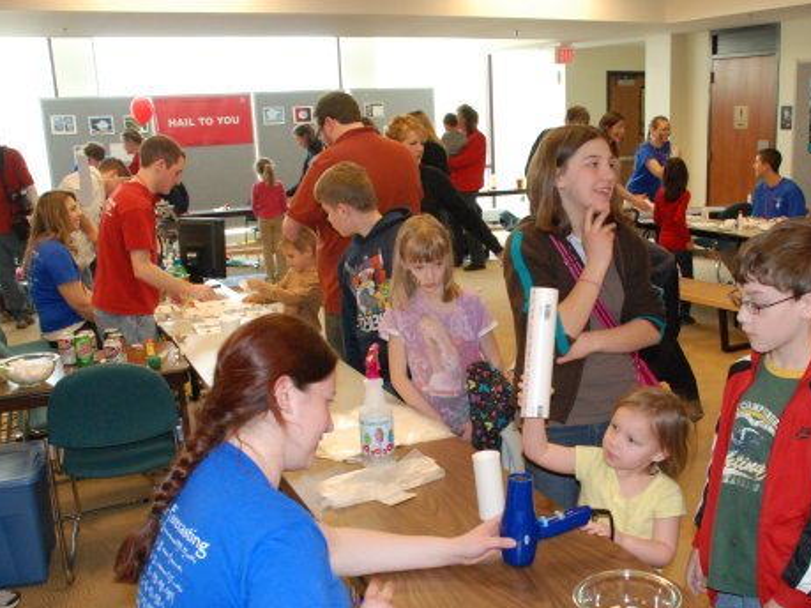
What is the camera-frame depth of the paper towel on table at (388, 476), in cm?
200.0
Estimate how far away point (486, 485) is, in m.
1.658
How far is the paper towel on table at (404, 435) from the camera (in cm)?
235.9
